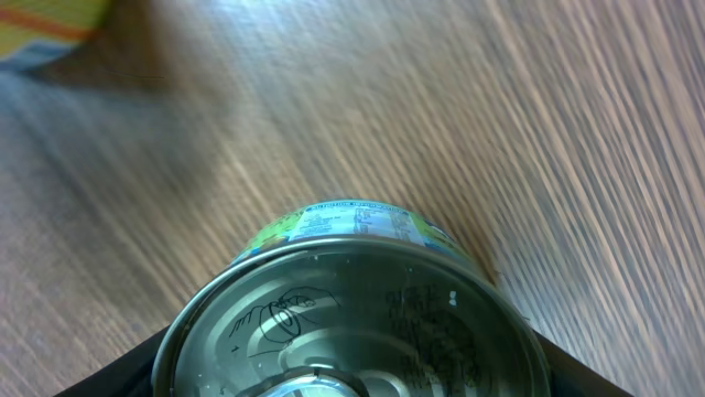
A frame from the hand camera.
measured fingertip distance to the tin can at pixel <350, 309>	3 cm
